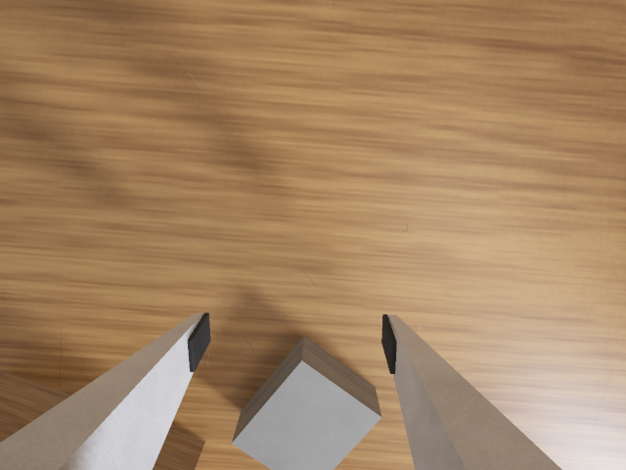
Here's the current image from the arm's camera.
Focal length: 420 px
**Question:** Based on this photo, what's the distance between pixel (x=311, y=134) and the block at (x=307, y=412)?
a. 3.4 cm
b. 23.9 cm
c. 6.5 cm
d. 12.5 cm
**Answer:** d.

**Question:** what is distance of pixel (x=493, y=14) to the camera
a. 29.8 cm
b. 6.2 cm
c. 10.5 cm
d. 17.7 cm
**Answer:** d.

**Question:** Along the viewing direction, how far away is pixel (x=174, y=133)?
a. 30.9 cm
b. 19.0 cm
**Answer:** b.

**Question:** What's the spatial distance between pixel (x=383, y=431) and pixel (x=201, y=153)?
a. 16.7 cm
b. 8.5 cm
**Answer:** a.

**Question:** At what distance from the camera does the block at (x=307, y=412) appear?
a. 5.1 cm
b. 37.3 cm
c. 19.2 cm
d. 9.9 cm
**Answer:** c.

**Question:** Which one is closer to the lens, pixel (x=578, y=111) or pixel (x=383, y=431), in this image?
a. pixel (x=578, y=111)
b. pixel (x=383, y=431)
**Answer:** a.

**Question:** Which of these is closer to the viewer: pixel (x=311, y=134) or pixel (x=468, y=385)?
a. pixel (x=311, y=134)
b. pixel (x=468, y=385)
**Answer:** b.

